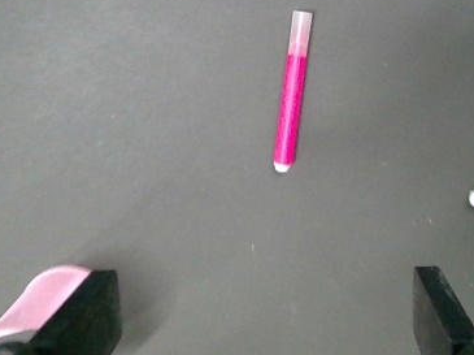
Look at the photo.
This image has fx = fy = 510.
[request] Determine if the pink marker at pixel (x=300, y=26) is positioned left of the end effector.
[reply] no
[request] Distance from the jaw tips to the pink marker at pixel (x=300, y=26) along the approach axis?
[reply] 25.5 cm
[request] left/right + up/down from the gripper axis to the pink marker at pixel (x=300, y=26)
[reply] 1.0 cm to the right, then 10.9 cm up
